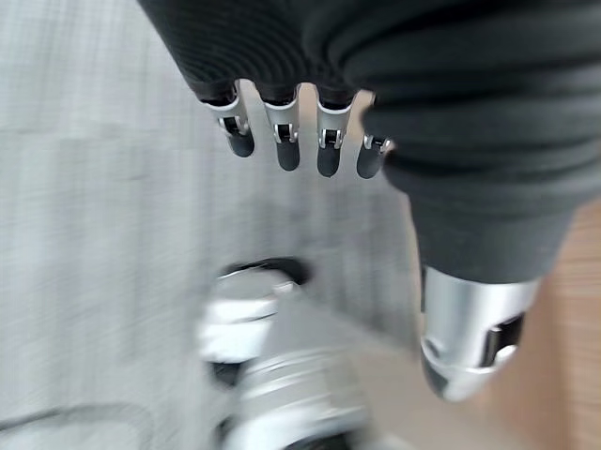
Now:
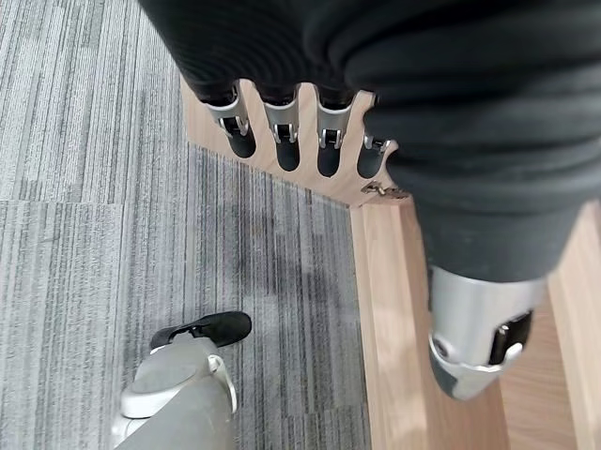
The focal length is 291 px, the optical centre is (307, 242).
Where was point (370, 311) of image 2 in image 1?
hidden
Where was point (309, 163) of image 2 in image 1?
hidden
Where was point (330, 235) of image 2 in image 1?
hidden
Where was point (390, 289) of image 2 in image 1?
hidden
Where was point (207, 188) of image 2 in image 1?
hidden
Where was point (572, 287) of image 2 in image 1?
out of view
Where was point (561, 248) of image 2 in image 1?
on the gripper
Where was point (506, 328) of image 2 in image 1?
on the gripper
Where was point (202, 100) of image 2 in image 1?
on the gripper
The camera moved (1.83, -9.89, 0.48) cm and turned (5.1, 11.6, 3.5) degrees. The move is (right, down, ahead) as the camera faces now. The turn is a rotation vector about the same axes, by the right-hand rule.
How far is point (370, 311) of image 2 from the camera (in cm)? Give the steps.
In image 1: hidden, so can't triangulate
Estimated depth ≈ 66.4 cm
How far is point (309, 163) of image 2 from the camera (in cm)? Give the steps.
In image 1: hidden, so can't triangulate
Estimated depth ≈ 58.3 cm
